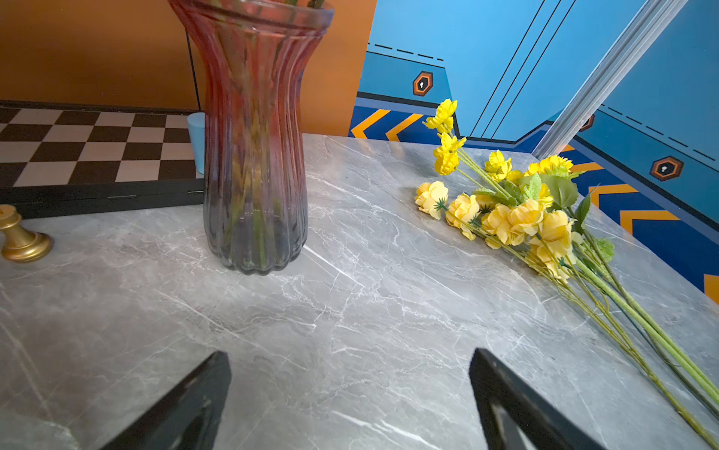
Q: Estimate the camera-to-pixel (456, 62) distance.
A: 19.5 inches.
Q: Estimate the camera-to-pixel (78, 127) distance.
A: 11.6 inches.
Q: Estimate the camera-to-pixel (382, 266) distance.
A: 12.2 inches.
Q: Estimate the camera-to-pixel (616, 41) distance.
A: 21.8 inches.
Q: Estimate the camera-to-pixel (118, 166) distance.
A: 10.6 inches.
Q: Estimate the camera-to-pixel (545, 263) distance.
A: 13.6 inches.
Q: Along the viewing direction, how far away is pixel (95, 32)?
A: 13.2 inches.
